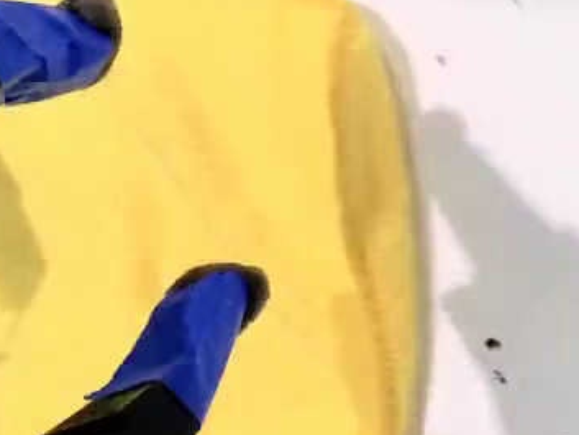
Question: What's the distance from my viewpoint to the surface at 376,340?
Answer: approx. 19.8 centimeters

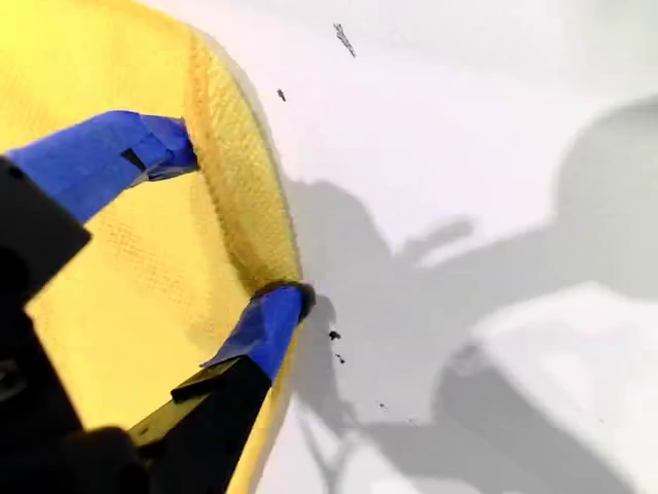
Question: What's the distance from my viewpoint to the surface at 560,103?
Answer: approx. 10.0 centimeters

